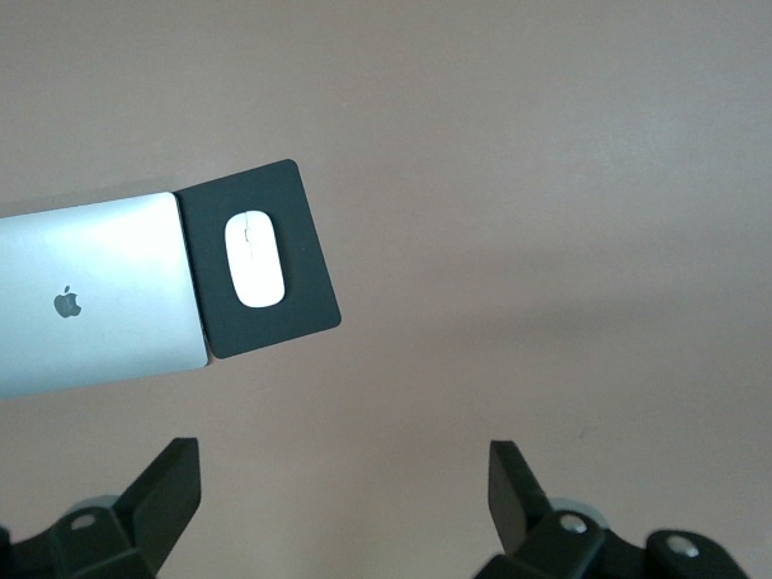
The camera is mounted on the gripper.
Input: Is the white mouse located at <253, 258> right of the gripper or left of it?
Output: left
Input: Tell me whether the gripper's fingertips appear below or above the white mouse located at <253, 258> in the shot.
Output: below
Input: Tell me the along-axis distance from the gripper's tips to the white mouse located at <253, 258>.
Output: 41.4 cm
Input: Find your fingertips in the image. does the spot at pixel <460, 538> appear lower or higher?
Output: lower
